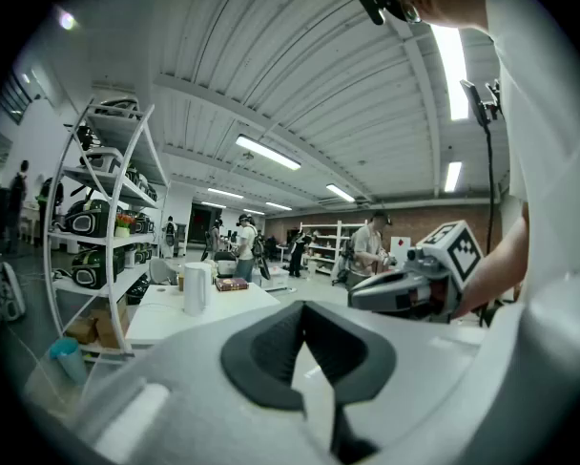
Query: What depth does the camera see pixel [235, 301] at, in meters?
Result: Approximately 0.838 m.
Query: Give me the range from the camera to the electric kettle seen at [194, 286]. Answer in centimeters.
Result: Around 58.8 cm.
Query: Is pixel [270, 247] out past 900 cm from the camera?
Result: No.
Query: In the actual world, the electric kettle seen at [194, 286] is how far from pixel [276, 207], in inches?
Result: My estimate is 231.3 in.
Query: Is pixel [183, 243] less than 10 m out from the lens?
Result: Yes.
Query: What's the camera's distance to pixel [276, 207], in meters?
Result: About 6.302 m from the camera.
